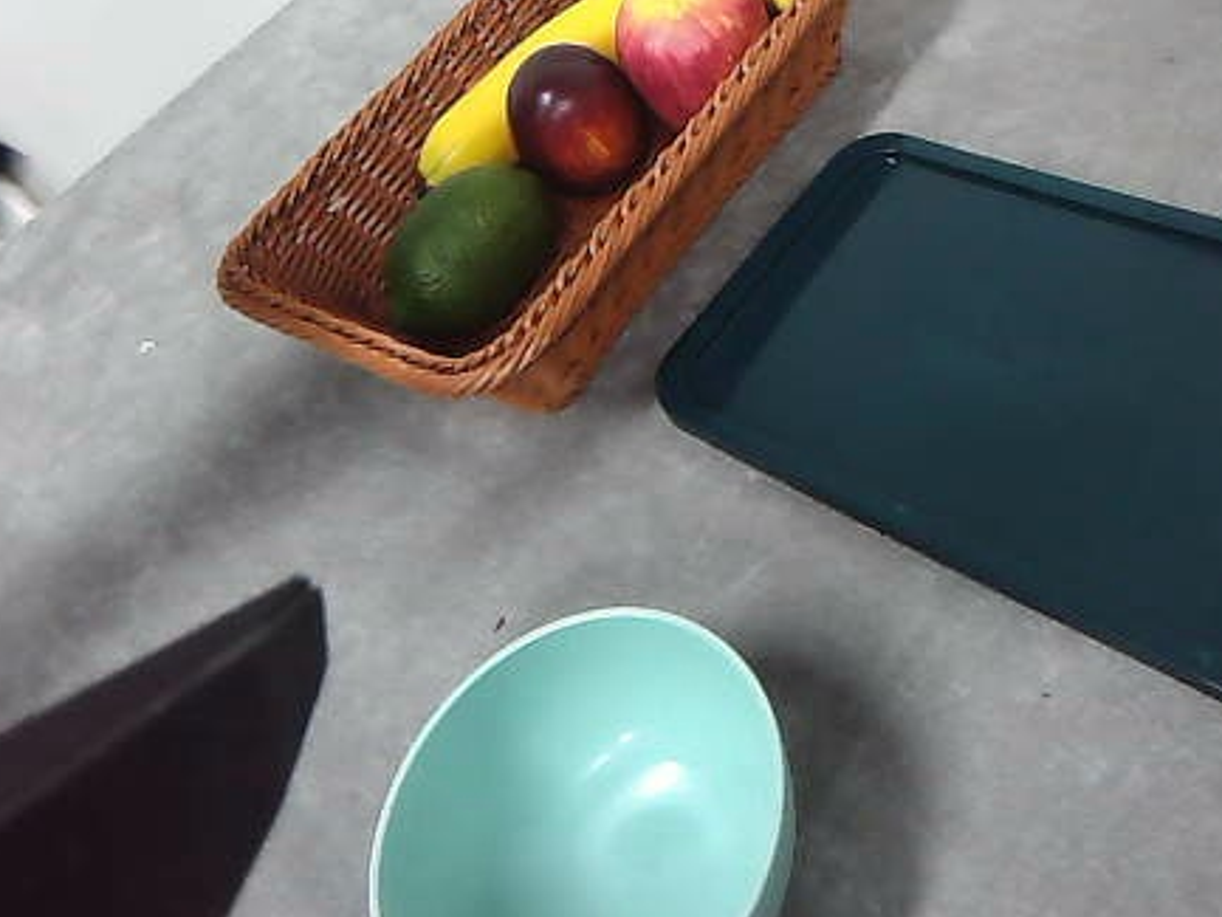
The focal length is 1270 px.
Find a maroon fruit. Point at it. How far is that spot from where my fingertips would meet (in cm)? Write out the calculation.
Where the fingertips would meet: at (800, 615), depth ≈ 12.3 cm
Maroon fruit: at (577, 111), depth ≈ 54.3 cm
Forward = object depth - fingertip depth = 54.3 - 12.3 = 42.0 cm
Right of the fingertips ≈ -9.2 cm
Down from the fingertips ≈ -11.4 cm
Total distance = √(forward² + right² + down²) = √(42.0² + (-9.2)² + (-11.4)²) = 44.5 cm
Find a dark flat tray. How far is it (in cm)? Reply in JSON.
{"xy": [1079, 402], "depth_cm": 43.6}
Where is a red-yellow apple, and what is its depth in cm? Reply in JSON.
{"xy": [687, 32], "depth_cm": 53.9}
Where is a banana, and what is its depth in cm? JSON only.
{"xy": [472, 125], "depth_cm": 57.8}
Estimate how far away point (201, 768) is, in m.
0.101
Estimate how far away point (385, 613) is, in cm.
47.7
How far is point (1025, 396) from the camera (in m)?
0.445
